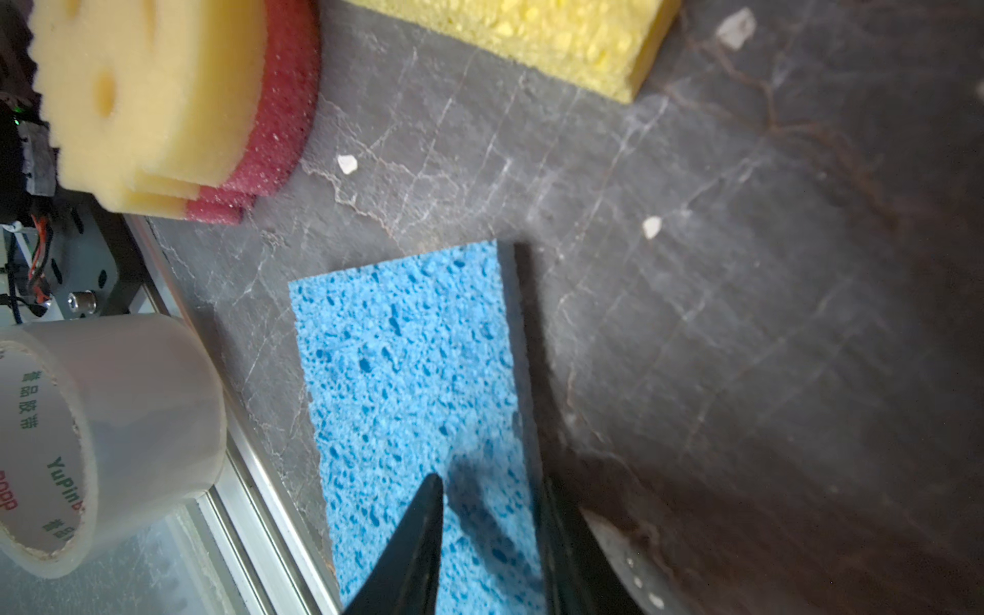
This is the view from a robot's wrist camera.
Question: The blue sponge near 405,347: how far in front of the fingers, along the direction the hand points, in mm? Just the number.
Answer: 18

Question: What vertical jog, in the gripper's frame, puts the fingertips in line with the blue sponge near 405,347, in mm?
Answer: up by 34

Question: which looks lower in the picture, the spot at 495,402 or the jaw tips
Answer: the jaw tips

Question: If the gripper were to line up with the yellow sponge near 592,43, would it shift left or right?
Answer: right

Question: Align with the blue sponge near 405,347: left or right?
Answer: left

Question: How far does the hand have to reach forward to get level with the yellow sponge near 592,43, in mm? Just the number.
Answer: 28

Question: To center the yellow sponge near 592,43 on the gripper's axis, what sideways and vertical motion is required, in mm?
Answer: right by 23, then up by 101

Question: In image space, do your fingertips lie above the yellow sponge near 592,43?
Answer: no

